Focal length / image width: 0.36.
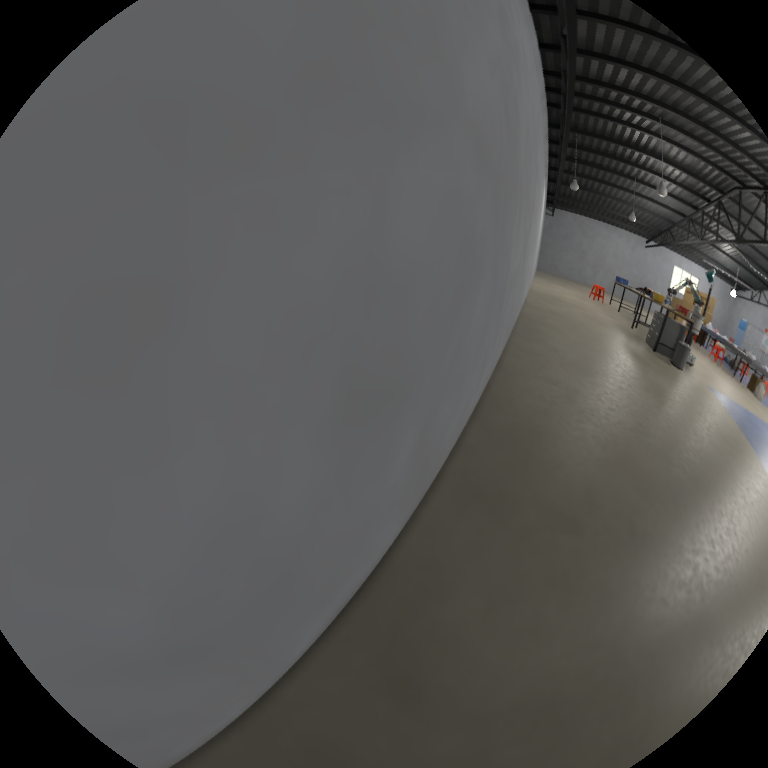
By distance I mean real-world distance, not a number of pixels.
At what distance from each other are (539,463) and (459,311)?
91.9 centimetres

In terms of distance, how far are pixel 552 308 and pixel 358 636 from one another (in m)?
4.828

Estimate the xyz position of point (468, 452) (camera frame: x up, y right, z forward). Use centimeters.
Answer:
(-30.1, 37.2, 114.5)

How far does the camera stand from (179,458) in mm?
130

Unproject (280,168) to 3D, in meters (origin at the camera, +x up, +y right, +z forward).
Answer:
(0.130, -0.063, 0.122)

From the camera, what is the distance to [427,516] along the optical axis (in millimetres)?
870

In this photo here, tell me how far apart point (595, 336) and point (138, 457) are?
410.6 centimetres

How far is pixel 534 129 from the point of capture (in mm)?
1200

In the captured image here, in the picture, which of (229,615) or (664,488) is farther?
(664,488)

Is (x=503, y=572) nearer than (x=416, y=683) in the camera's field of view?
No

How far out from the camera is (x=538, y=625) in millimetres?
494

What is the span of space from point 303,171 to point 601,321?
213.79 inches

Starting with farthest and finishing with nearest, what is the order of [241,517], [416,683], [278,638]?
[416,683] > [278,638] > [241,517]

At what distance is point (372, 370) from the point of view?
0.308 m

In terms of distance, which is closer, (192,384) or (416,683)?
(192,384)

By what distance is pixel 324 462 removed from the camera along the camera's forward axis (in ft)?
0.917

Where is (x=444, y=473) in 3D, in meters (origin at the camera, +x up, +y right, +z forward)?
(-0.358, 0.242, 1.042)

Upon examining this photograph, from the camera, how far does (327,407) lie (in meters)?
0.254

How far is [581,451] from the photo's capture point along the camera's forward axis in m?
1.132

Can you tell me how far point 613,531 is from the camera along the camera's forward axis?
2.370 ft

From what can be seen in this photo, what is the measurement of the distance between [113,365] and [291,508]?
216 millimetres

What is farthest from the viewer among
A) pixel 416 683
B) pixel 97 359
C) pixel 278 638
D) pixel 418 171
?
pixel 416 683

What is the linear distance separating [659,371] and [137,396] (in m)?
4.071
